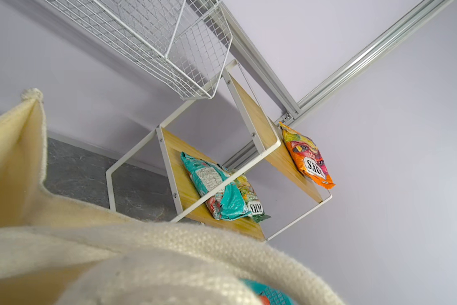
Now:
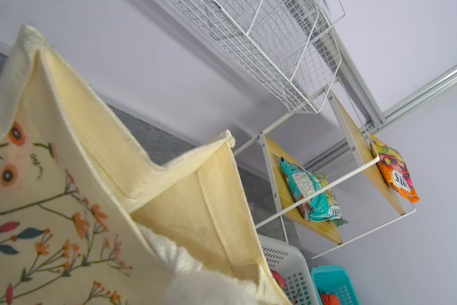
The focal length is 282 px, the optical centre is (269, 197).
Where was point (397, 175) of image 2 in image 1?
[309, 162]
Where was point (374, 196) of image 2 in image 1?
[291, 187]
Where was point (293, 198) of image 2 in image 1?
[198, 197]
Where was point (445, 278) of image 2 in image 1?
[367, 260]
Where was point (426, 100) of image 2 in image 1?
[335, 88]
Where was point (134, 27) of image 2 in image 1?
out of view
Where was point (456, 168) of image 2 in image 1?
[368, 152]
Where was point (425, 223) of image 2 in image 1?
[345, 208]
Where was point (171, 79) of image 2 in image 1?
[26, 64]
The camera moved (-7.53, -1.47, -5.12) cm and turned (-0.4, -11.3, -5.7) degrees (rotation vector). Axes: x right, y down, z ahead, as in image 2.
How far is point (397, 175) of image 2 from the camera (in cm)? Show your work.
Same point in image 1: (309, 162)
Lens distortion: small
Without the rotation = (309, 162) rotated by (0.4, 11.3, 5.7) degrees = (372, 165)
Shift in x = 372 - 397 = -25 px
Pixels from centre = 372 - 269 = 103 px
Depth = (focal length * move right - pixels from centre * move ahead) / shift = (282 * (-7.53) - 103 * (-5.12)) / (-25) = (-2123.46 - (-527.36)) / (-25) = -1596.1 / (-25) = 63.8 cm
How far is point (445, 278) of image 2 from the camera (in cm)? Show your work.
Same point in image 1: (367, 260)
Lens distortion: small, but non-square pixels can throw off triangulation
Estimated depth ~ 75.4 cm
